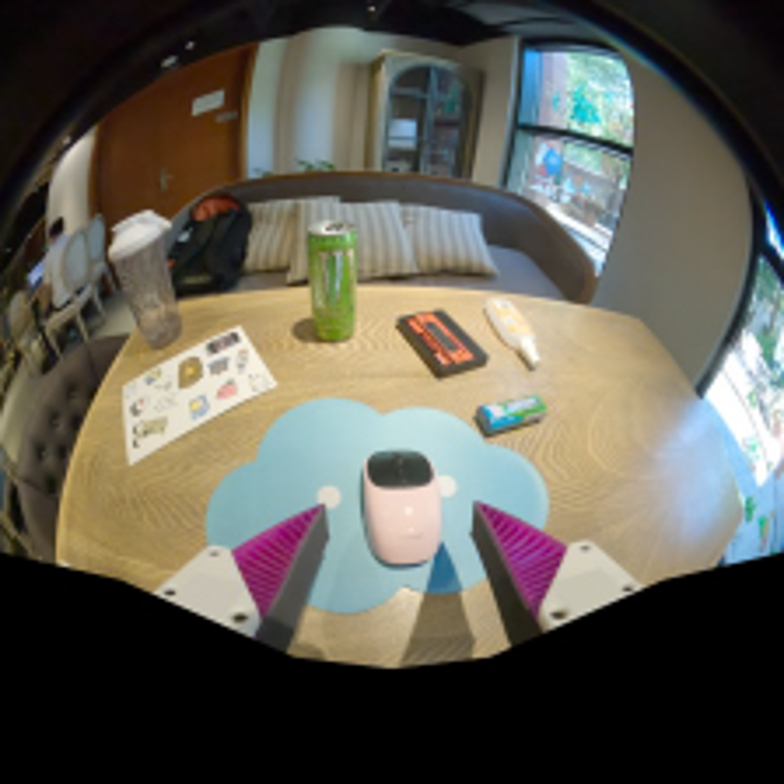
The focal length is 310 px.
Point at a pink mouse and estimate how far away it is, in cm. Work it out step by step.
Pixel: (400, 495)
Opposite edges: (365, 507), (439, 507)
Apparent size = 439 - 365 = 74 px
True size ≈ 5.6 cm
Depth = focal length * true size / apparent size = 310 * 5.6 / 74 = 23.5 cm
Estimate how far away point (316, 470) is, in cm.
27.2
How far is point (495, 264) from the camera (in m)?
1.17
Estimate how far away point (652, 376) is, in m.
0.44
